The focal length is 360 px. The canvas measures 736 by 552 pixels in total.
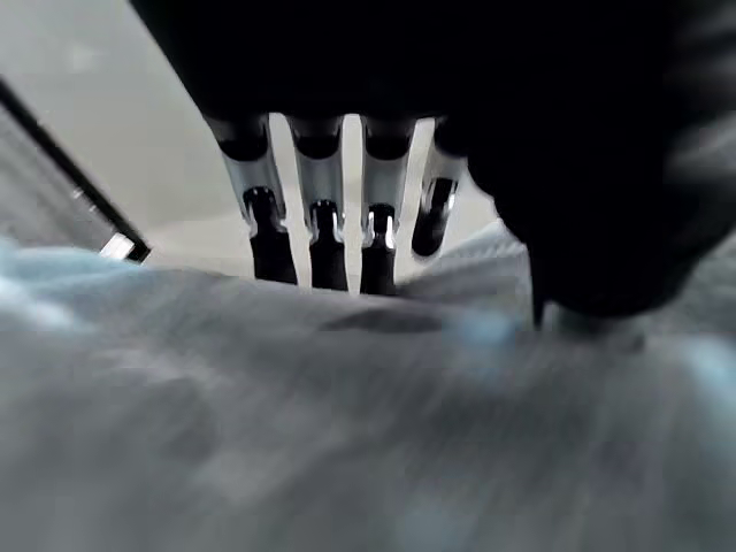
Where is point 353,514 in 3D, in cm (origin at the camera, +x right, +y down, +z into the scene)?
(-0.4, 4.1, 6.8)

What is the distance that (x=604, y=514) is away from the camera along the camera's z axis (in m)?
0.068

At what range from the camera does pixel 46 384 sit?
9.7cm

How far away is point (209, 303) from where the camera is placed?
0.102 metres

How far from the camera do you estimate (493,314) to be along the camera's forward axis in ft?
0.331

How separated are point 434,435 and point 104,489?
0.069 metres

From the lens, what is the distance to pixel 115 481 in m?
0.075

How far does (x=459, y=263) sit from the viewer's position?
0.112 m

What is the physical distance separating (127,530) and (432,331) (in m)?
0.079

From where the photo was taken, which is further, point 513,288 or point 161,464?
point 513,288

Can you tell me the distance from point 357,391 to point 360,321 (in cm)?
2.2

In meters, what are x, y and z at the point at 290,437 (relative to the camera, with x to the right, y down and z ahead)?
(-0.018, 0.030, 0.077)

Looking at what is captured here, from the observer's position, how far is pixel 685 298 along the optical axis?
10.7cm

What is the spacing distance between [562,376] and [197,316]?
0.317 ft

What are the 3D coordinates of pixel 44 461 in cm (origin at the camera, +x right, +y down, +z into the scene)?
(-7.7, 3.8, 8.3)

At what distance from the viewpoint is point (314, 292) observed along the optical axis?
107 millimetres

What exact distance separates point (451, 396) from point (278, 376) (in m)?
0.041

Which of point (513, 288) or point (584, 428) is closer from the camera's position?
point (584, 428)

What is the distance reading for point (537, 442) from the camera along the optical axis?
75mm

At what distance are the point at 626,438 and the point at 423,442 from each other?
4.3 cm
